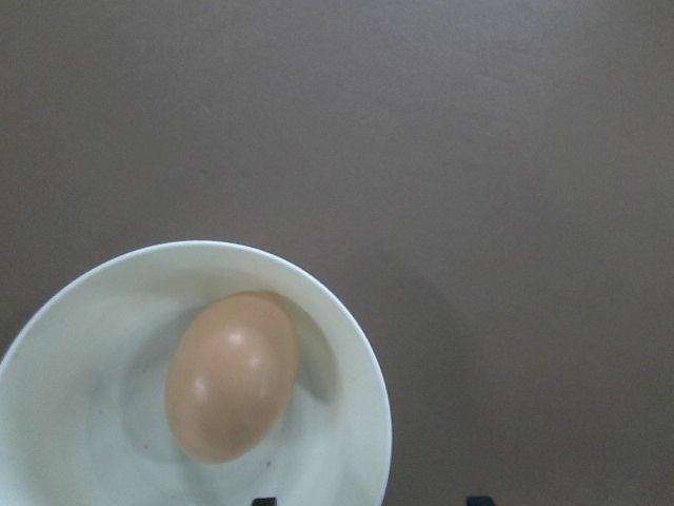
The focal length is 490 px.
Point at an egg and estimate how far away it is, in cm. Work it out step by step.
Pixel: (233, 373)
Opposite edges: (203, 462), (260, 292)
Size in pixels = √((260 - 203)² + (462 - 292)²) = 179 px
Actual size ≈ 5.8 cm
Depth = focal length × actual size / size in pixels = 490 × 5.8 / 179 = 15.9 cm
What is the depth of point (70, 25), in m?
0.208
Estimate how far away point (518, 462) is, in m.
0.216
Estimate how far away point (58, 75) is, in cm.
20.4
